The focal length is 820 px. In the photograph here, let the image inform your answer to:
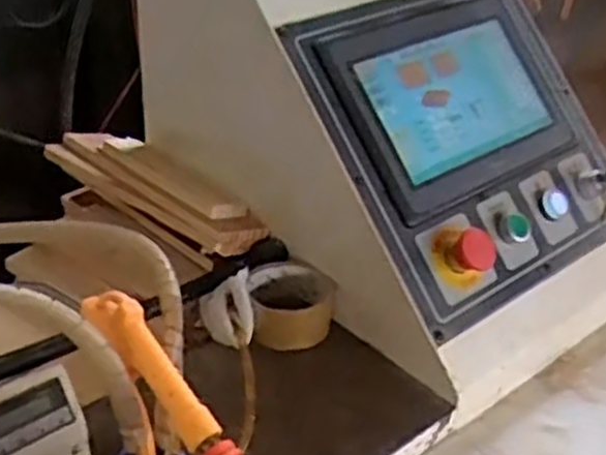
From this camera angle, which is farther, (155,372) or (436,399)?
(436,399)

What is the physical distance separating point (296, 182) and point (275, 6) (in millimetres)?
338

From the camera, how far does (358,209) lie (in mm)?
726

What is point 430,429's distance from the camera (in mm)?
706

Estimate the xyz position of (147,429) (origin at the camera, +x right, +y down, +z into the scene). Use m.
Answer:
(-0.102, 0.132, 0.538)

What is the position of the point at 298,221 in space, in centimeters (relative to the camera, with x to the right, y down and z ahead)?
(-0.5, -0.6, 82.0)

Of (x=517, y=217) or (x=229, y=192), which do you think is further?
(x=229, y=192)

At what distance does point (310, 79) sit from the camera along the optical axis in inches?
27.95

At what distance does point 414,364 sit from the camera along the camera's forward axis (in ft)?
2.40

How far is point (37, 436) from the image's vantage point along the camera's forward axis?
597 mm

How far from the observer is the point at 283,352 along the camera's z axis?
2.513 feet

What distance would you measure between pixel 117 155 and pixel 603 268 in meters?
0.55

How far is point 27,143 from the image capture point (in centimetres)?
166.7

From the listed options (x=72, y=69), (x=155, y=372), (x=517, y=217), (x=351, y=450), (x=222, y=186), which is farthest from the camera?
(x=72, y=69)

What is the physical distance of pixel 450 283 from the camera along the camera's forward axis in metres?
0.74

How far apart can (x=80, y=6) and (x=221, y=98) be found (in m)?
0.72

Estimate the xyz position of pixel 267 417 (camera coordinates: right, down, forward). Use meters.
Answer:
(-0.030, 0.156, 0.683)

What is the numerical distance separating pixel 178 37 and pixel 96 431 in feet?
1.26

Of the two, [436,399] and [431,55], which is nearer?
[436,399]

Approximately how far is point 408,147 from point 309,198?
0.10m

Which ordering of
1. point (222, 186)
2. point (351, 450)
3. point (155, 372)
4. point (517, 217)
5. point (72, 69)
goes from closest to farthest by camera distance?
point (155, 372) < point (351, 450) < point (517, 217) < point (222, 186) < point (72, 69)

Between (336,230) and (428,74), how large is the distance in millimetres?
201

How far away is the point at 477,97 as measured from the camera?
848 mm
